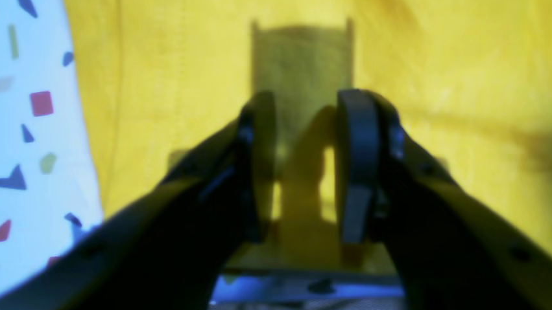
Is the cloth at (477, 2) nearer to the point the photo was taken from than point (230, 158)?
no
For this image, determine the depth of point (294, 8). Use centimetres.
approximately 13.6 cm
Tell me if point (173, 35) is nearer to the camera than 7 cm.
no
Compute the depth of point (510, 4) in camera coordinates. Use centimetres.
approximately 12.6 cm
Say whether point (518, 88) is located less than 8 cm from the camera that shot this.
no
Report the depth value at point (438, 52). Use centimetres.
approximately 13.0 cm
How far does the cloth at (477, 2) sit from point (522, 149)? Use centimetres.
approximately 6.1 cm
